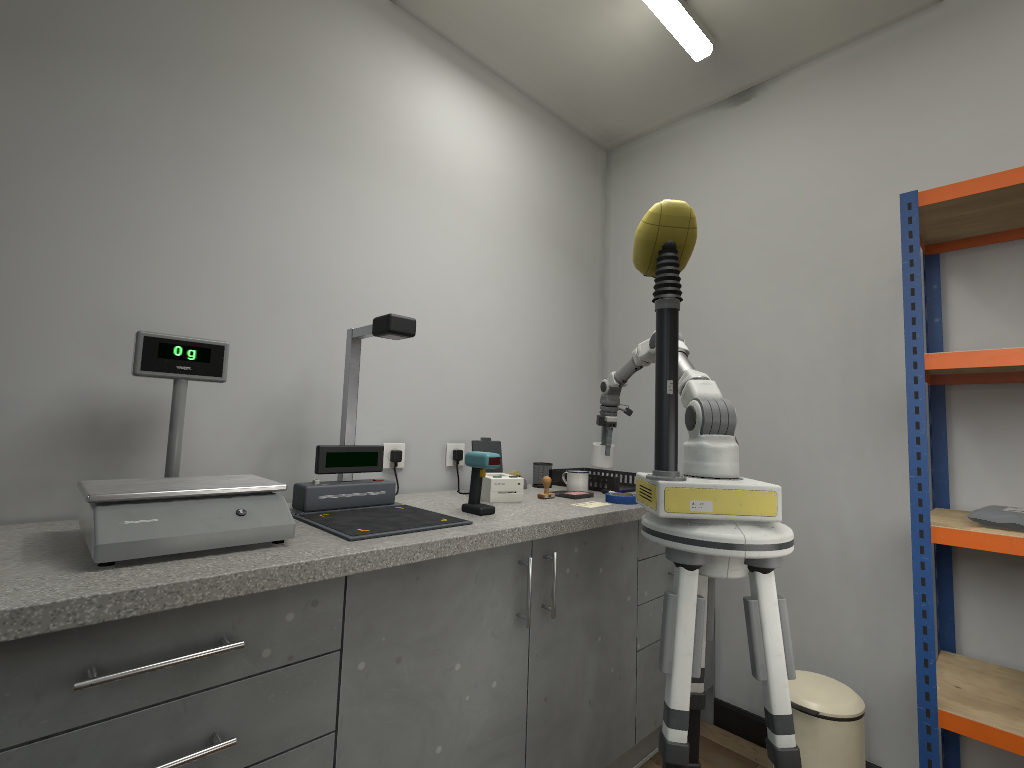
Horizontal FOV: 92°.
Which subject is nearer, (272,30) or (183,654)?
(183,654)

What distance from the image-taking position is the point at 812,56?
1.912 metres

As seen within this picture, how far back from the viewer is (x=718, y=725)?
1.951 meters

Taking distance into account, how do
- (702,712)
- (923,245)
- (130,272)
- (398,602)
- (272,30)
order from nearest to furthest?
(398,602)
(130,272)
(272,30)
(923,245)
(702,712)

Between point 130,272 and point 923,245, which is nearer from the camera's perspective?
point 130,272

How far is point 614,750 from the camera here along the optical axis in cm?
150.2

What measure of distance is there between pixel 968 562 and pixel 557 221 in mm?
1932

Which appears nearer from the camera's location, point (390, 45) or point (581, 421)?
point (390, 45)

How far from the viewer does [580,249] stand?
243.3 cm

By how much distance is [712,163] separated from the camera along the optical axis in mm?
2187

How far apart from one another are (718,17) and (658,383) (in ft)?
4.865

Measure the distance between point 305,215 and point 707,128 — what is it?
1786mm

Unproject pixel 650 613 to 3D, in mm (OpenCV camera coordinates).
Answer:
(469, 777, 1672)

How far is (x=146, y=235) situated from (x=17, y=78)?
14.62 inches

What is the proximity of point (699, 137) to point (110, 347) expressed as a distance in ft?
7.667

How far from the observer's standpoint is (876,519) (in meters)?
1.659

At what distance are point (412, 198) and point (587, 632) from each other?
1533mm

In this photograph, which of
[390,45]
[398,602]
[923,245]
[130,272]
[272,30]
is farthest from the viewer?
[390,45]

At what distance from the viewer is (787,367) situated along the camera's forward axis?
1.897m

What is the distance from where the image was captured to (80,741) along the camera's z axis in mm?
668

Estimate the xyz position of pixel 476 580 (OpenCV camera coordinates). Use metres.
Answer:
(-0.083, 0.459, 1.154)

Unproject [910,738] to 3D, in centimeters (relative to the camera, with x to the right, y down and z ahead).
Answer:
(125.0, 111.2, 155.0)

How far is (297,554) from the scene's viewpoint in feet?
2.893
